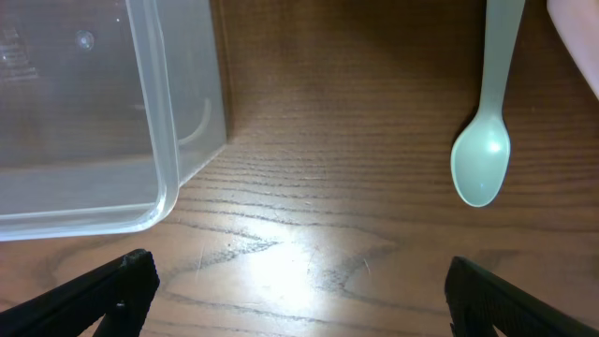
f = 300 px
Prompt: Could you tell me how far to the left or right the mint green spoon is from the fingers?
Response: right 11.0cm

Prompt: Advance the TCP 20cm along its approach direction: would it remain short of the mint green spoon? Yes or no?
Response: no

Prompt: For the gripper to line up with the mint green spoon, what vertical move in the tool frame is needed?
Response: up 0.7cm

